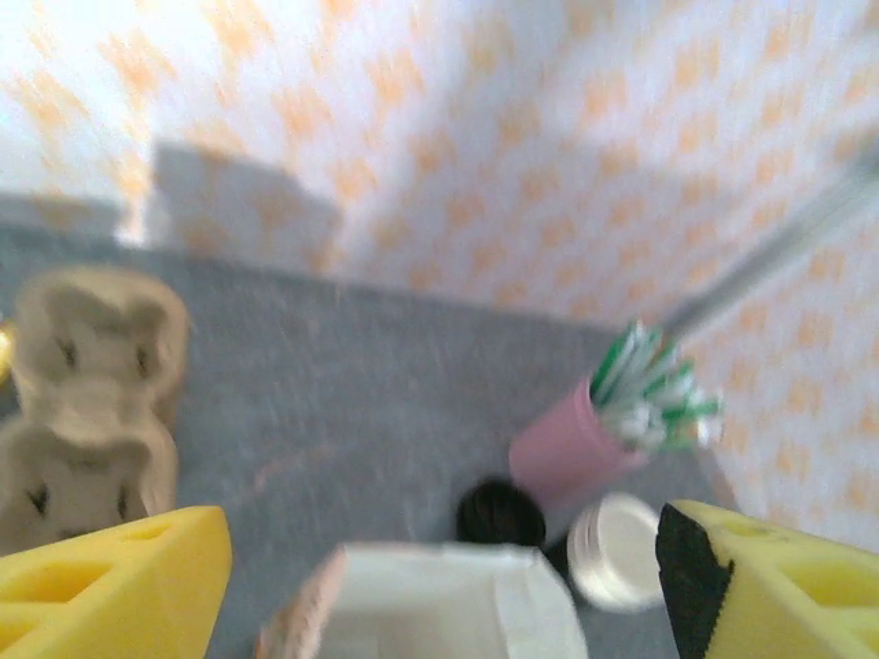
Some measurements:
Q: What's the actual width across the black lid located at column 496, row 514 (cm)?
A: 6.5
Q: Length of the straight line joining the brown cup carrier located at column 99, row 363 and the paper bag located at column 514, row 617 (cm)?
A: 34.2
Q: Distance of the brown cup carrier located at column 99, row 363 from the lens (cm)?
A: 40.3
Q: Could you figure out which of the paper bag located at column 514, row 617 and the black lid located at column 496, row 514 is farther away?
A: black lid
